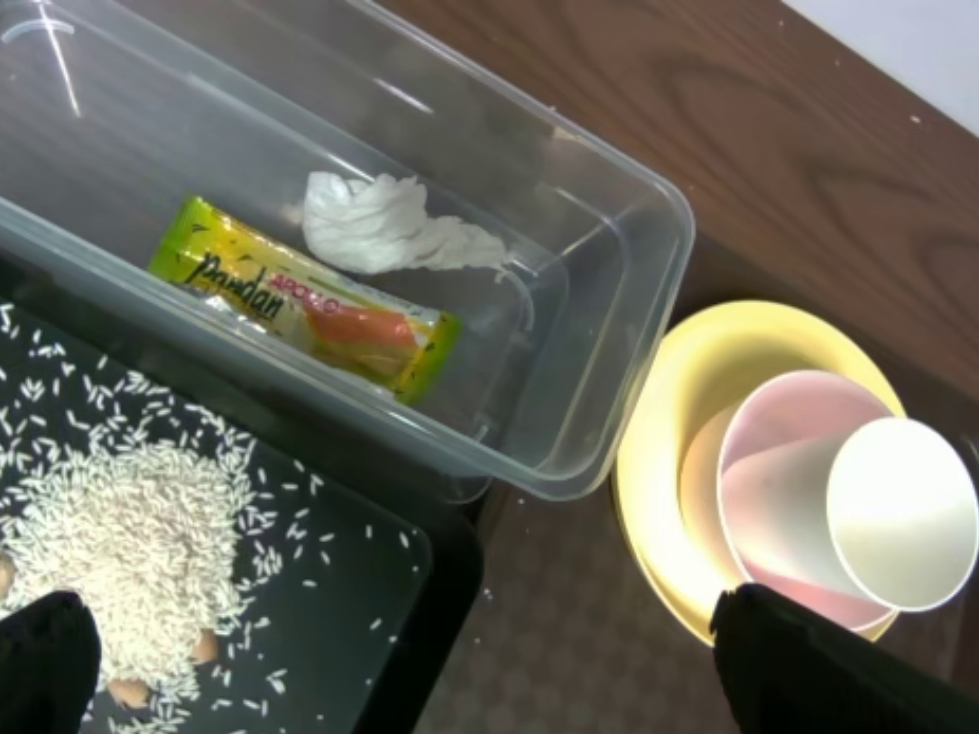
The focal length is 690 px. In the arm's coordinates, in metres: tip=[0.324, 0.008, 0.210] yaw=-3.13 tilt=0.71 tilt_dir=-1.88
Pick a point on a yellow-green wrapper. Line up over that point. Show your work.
Yellow-green wrapper: pixel (379, 337)
Going straight down, the gripper lands at: (269, 559)
Offset right in the image ≈ 0.043 m
Offset up in the image ≈ 0.098 m
Image right, in the arm's axes = (cos(yaw), sin(yaw)) = (cos(-3.13), sin(-3.13)) = (-1.000, -0.012)
Image up, in the arm's axes = (-sin(yaw), cos(yaw)) = (0.012, -1.000)
Move = offset right × image right + offset up × image up = 0.043 × (-1.000, -0.012) + 0.098 × (0.012, -1.000) = (-0.042, -0.099) m
New position = tip + move = (0.324, 0.008) + (-0.042, -0.099) = (0.282, -0.091) m
Length of the move = √((-0.042)² + (-0.099)²) = 0.108 m
Already lined up (within 0.02 m)? 0.108 ≥ 0.02, so no
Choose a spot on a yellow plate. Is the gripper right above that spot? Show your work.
Yellow plate: pixel (741, 341)
Going straight down, the gripper lands at: (269, 559)
Offset right in the image ≈ 0.242 m
Offset up in the image ≈ 0.112 m
Image right, in the arm's axes = (cos(yaw), sin(yaw)) = (cos(-3.13), sin(-3.13)) = (-1.000, -0.012)
Image up, in the arm's axes = (-sin(yaw), cos(yaw)) = (0.012, -1.000)
Move = offset right × image right + offset up × image up = 0.242 × (-1.000, -0.012) + 0.112 × (0.012, -1.000) = (-0.241, -0.115) m
New position = tip + move = (0.324, 0.008) + (-0.241, -0.115) = (0.083, -0.107) m
Length of the move = √((-0.241)² + (-0.115)²) = 0.267 m
Lined up (within 0.02 m)? 0.267 ≥ 0.02, so no
